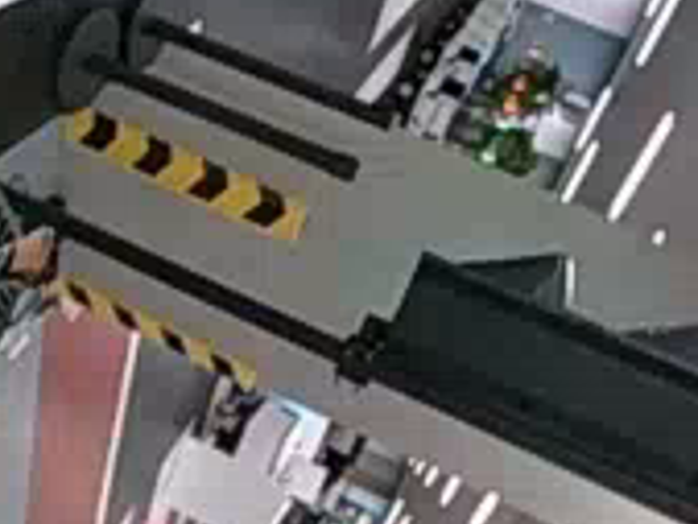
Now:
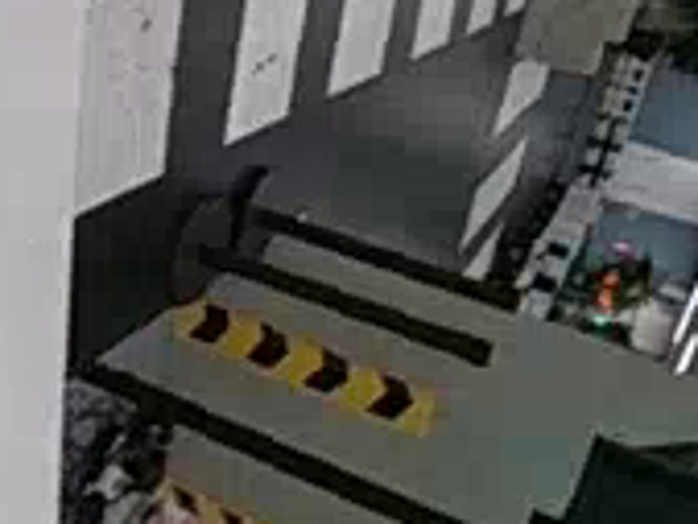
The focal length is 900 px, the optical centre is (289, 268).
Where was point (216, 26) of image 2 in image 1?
out of view
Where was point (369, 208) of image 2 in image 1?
[268, 13]
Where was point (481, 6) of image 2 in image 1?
out of view
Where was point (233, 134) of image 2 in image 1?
out of view
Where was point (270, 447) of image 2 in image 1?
[138, 255]
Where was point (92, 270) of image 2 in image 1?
out of view
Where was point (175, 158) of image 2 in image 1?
out of view
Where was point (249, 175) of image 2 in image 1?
out of view
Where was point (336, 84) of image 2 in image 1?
out of view
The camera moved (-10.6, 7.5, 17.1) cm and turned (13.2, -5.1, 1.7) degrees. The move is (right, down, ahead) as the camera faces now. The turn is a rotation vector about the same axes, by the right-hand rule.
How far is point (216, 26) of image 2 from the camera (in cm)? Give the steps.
Match in image 1: out of view, so can't triangulate
Depth ≈ 227.7 cm
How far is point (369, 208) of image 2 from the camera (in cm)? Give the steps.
Match in image 1: (268, 13)
Lens distortion: small
Without the rotation = (268, 13) rotated by (-13.2, 5.1, -1.7) degrees = (344, 226)
Shift in x = 344 − 369 = -25 px
Pixels from centre = 344 − 289 = 55 px
Depth = (focal length × move right − pixels from centre × move ahead) ÷ shift = (900 × (-10.6) − 55 × 17.1) ÷ (-25) = (-9540 − 940.5) ÷ (-25) = -10480.5 ÷ (-25) = 419.2 cm
